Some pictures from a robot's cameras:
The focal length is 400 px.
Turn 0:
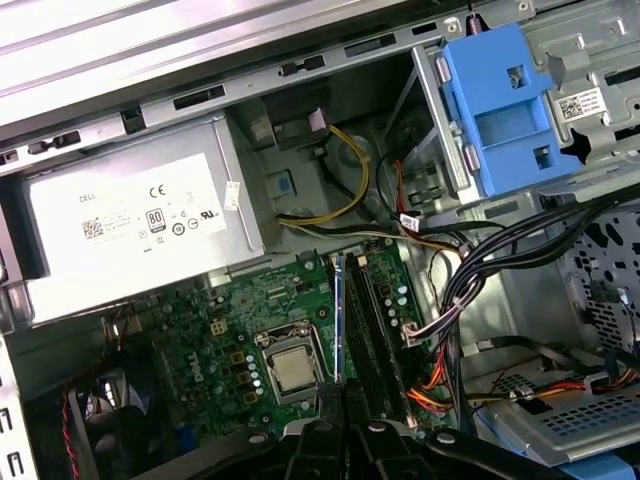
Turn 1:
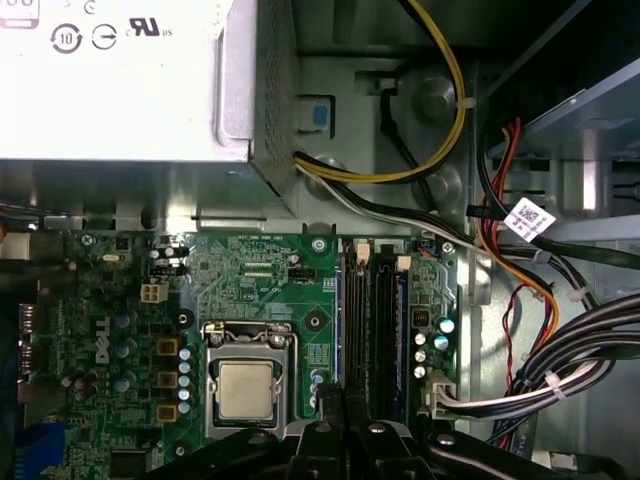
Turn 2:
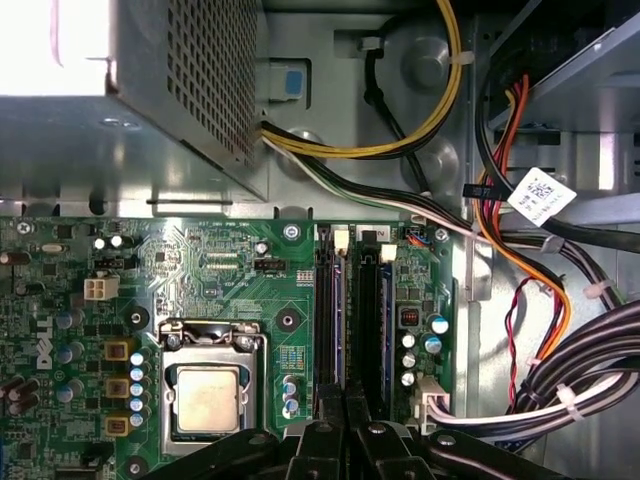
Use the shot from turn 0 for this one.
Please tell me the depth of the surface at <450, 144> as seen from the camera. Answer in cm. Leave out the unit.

20.1

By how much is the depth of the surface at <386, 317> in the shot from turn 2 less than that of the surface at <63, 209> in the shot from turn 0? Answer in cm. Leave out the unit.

3.5

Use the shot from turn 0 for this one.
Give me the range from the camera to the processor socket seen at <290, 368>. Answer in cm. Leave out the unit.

34.1

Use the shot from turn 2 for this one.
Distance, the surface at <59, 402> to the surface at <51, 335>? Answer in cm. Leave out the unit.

3.3

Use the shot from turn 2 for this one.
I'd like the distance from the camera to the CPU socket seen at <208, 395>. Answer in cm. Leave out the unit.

18.8

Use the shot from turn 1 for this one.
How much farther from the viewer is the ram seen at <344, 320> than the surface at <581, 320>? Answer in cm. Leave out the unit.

5.5

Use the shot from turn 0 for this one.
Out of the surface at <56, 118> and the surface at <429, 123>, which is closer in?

surface at <56, 118>

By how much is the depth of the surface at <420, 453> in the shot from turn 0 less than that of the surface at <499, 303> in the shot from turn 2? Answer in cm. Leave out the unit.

10.3

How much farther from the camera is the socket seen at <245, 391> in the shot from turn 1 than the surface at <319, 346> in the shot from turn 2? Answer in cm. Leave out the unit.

3.5

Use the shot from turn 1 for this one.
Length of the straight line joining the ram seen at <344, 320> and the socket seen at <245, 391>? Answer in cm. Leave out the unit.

6.7

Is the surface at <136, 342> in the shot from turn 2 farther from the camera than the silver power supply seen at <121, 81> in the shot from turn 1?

Yes.

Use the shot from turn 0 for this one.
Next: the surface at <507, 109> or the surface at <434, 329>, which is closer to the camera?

surface at <507, 109>

